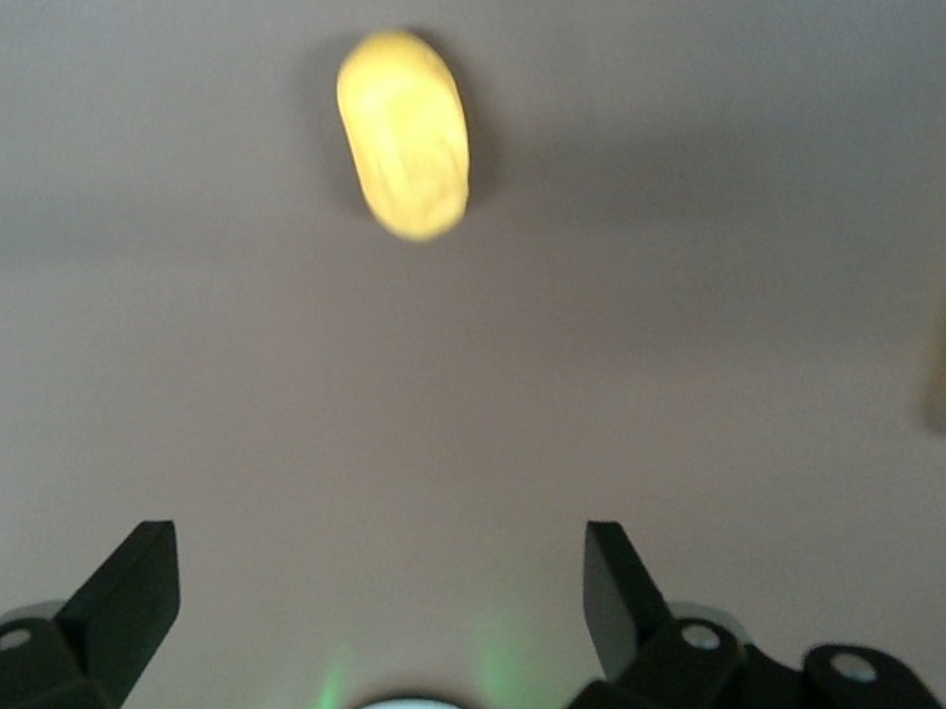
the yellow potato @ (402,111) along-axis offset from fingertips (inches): 5
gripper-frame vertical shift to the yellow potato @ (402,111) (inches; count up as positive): 5
